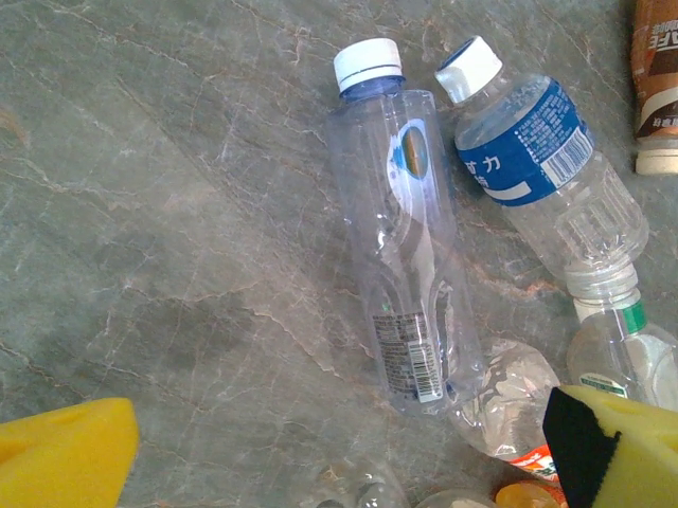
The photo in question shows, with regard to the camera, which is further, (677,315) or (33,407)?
(677,315)

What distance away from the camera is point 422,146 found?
0.19 metres

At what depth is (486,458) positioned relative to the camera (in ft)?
0.91

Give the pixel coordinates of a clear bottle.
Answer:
(408, 243)

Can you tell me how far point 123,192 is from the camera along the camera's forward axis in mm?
184

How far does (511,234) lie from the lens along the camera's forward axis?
287 millimetres

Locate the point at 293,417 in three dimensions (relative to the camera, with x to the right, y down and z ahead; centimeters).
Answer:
(-2.1, 8.5, 21.8)

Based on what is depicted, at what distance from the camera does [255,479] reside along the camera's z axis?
209mm

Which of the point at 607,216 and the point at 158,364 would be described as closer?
the point at 158,364

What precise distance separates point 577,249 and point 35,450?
0.876 feet

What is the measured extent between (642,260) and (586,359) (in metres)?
0.13

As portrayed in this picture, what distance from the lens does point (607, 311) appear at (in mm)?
272

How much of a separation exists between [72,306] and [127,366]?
0.115 ft

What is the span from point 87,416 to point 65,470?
0.01 meters

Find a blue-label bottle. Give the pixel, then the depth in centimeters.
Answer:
(535, 153), 21.8 centimeters

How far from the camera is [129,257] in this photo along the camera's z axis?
0.18 meters

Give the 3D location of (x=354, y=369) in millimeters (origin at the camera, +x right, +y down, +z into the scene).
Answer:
(11, 65, 234)

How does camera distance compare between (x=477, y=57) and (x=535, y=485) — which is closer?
(x=477, y=57)

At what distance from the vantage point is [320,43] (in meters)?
0.23
